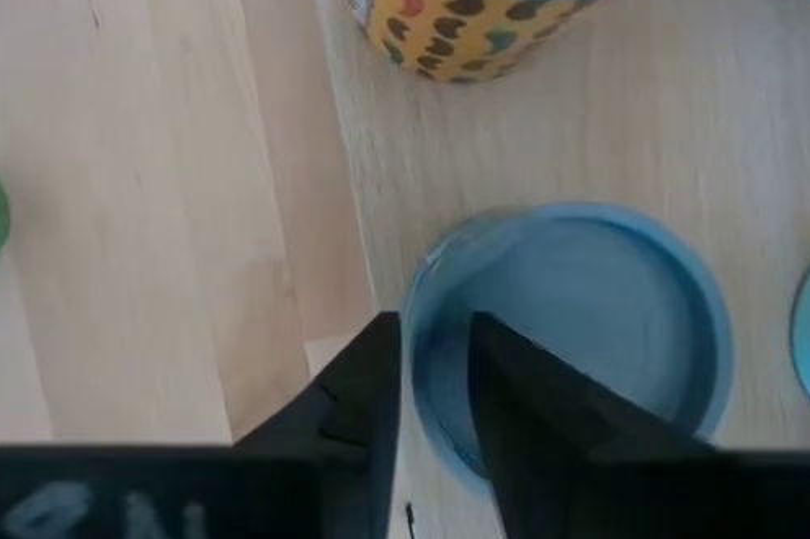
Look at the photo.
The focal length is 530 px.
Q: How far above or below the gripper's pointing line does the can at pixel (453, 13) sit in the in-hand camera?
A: up: 6.2 centimeters
